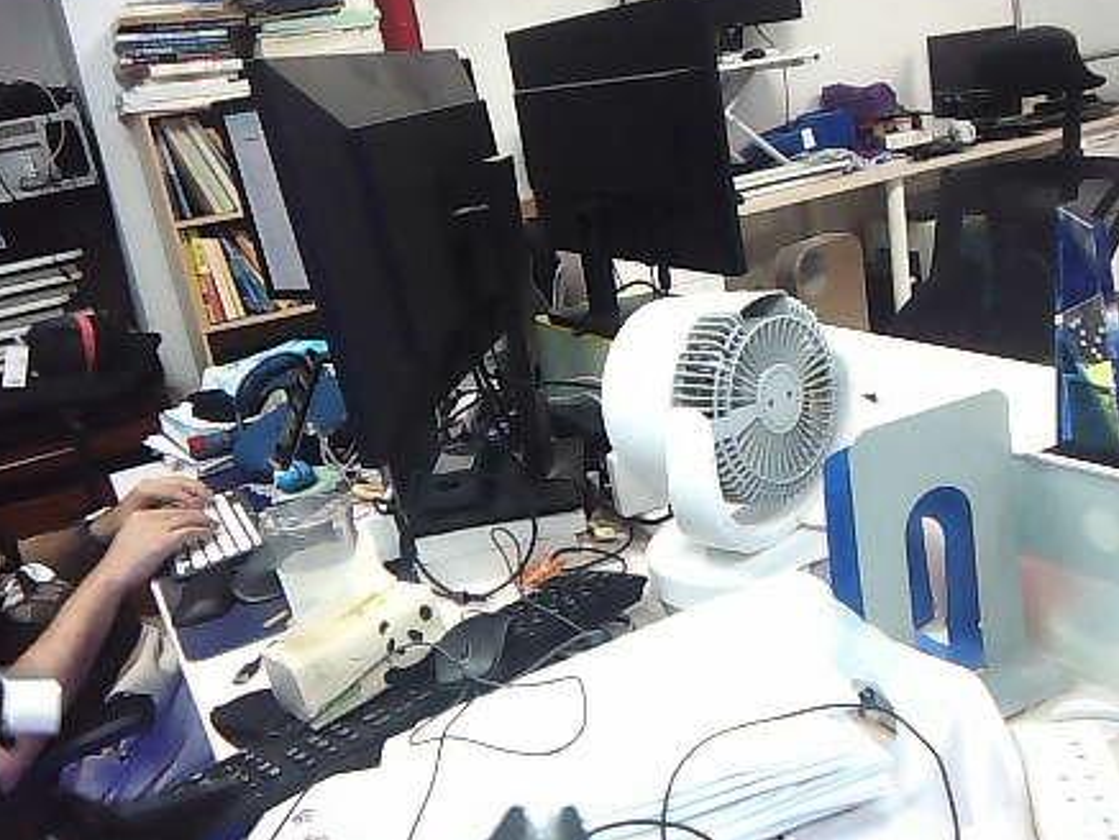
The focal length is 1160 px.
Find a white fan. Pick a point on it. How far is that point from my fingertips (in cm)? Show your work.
Where the fingertips would meet: pixel (538, 821), depth ≈ 9.6 cm
White fan: pixel (725, 403), depth ≈ 102.0 cm
Ahead = object depth - fingertip depth = 102.0 - 9.6 = 92.4 cm
Right of the fingertips ≈ 7.8 cm
Down from the fingertips ≈ -0.6 cm
Straight-line distance = sqrt(ahead^2 + right^2 + down^2) = sqrt(92.4^2 + 7.8^2 + (-0.6)^2) = 92.7 cm
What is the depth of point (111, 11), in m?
2.93
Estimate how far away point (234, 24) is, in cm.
291.1
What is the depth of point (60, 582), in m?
1.53
